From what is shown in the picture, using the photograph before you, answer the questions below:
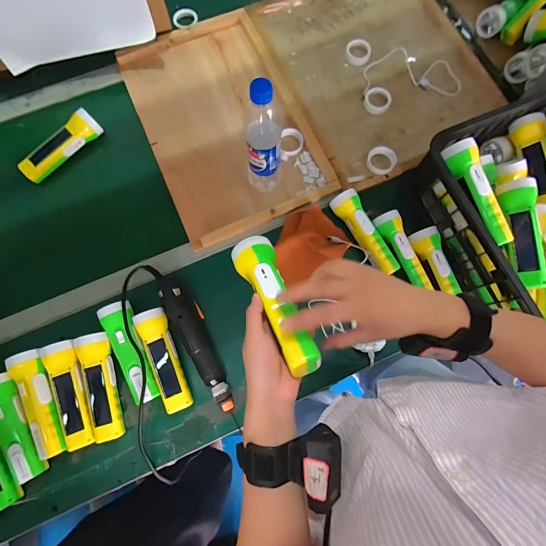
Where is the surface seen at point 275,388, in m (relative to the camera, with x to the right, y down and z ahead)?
(0.003, 0.112, 0.324)

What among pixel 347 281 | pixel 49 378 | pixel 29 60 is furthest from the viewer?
pixel 29 60

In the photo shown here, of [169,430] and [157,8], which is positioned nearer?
[169,430]

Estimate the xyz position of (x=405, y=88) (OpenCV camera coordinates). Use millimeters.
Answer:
(284, -394, 709)

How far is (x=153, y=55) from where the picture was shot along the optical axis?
714 millimetres

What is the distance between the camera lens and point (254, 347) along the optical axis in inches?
13.06

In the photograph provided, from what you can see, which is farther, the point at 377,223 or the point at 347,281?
the point at 377,223

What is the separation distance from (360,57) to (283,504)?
812mm

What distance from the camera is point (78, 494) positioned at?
529 millimetres

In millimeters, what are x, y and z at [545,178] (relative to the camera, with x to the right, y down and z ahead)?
(467, -162, 568)

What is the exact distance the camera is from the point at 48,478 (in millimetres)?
536

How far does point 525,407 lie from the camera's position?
0.995ft

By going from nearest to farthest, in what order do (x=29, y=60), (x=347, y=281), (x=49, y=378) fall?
(x=347, y=281), (x=49, y=378), (x=29, y=60)

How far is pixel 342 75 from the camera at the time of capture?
0.713 meters

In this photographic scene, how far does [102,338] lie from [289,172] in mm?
455

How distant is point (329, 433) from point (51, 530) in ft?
4.872

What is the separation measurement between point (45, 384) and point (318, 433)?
18.47 inches

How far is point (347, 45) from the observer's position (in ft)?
2.342

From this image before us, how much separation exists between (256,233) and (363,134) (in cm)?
30.0

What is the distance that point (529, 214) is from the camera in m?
0.512

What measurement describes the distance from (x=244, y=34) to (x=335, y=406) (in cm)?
77.0

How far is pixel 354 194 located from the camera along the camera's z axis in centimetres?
60.3
